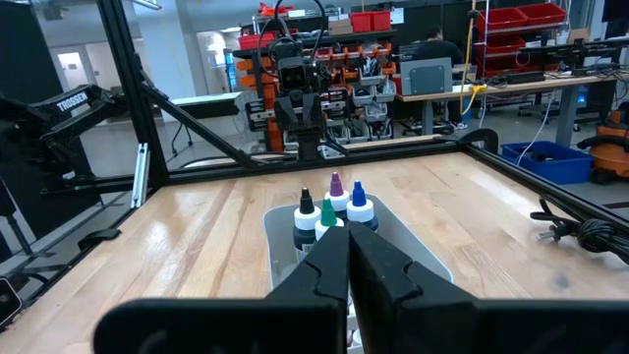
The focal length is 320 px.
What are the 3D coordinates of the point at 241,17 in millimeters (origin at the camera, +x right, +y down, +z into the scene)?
(-1043, -2259, 4432)

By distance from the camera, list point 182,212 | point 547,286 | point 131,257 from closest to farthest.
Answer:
1. point 547,286
2. point 131,257
3. point 182,212

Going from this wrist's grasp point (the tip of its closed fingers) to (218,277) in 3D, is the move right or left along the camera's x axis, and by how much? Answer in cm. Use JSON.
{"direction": "left", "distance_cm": 13.2}

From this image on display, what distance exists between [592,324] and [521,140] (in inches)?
140.59

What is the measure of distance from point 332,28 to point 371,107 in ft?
1.950

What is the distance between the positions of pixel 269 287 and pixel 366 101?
198.5 centimetres

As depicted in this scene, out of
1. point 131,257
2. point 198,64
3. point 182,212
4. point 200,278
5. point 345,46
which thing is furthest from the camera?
point 198,64

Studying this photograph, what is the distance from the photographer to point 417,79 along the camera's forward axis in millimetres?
2204

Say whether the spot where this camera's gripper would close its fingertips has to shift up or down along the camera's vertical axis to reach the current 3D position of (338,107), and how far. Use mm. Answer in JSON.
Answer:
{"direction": "up", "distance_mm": 152}

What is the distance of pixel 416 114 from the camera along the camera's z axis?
2556 millimetres

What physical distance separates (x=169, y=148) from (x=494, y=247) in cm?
367.5

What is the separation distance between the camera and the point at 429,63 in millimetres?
2165

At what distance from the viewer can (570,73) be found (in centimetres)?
247.9

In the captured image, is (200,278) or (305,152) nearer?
(200,278)

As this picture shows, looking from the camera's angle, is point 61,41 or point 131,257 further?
point 61,41

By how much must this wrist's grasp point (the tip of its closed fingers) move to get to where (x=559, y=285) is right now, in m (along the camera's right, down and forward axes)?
(0.239, 0.091, 0.213)

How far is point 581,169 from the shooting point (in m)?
2.271

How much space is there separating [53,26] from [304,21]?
288.2cm

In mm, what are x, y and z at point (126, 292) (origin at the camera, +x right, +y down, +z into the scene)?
(-232, 139, 386)

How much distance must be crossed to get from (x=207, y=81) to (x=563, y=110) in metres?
4.228

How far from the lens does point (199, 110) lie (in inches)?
137.03

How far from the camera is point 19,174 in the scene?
7.155 feet

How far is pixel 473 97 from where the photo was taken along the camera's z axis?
2200 mm

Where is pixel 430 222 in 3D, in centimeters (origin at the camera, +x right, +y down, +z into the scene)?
(17.0, 6.5, 46.9)

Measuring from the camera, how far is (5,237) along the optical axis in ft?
6.960

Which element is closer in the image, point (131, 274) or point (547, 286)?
point (547, 286)

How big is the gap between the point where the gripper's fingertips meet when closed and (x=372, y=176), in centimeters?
56.5
